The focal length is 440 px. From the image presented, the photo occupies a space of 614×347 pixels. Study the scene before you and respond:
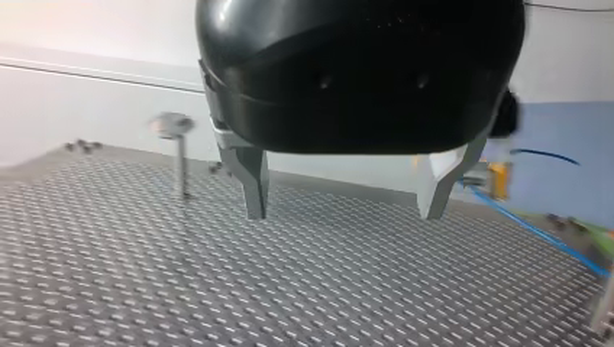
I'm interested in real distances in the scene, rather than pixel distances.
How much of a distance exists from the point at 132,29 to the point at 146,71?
0.099 meters

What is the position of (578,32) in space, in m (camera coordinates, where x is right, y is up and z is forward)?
(0.634, 0.369, 1.049)

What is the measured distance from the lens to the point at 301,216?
1.901 ft

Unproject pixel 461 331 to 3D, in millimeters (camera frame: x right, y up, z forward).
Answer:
(132, -129, 392)

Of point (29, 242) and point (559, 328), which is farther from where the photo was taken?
point (29, 242)

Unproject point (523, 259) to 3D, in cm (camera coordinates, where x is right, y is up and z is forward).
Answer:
(25.8, -8.8, 53.8)

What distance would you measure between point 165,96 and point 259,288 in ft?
2.629

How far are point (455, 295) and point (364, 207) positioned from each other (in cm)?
21.4

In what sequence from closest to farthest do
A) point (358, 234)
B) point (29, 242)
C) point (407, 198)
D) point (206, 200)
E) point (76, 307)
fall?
1. point (76, 307)
2. point (29, 242)
3. point (358, 234)
4. point (206, 200)
5. point (407, 198)

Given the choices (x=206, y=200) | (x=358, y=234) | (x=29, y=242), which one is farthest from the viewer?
(x=206, y=200)

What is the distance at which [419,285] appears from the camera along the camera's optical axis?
45.5 centimetres

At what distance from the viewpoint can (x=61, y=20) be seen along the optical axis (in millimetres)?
1032

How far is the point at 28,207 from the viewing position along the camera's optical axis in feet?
1.686

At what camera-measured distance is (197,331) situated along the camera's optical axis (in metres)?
0.354

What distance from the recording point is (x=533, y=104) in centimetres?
111.0

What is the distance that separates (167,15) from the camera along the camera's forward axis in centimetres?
103.1

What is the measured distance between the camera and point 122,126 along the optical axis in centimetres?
111.8

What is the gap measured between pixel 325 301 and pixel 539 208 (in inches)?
20.16

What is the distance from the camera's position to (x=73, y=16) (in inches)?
40.44

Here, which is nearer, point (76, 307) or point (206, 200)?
point (76, 307)

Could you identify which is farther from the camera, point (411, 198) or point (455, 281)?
point (411, 198)

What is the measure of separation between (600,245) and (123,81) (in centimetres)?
102.5
